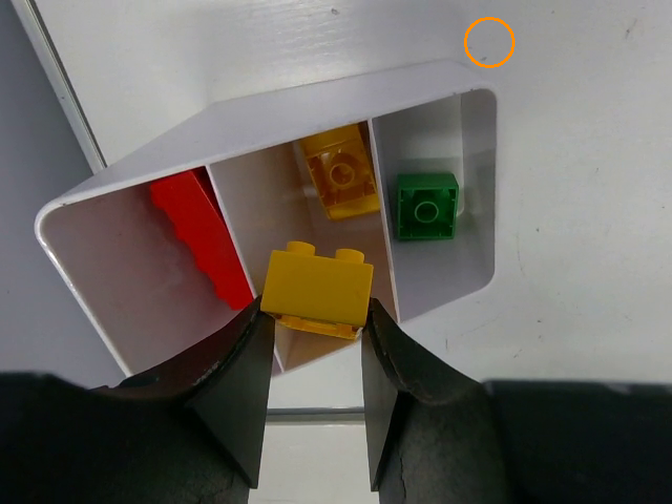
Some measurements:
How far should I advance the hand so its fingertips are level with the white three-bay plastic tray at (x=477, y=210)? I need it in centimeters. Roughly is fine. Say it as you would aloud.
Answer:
Seven centimetres.
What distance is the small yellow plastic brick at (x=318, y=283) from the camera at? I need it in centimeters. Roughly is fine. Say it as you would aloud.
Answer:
Thirteen centimetres.
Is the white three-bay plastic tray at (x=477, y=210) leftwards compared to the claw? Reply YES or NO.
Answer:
NO.
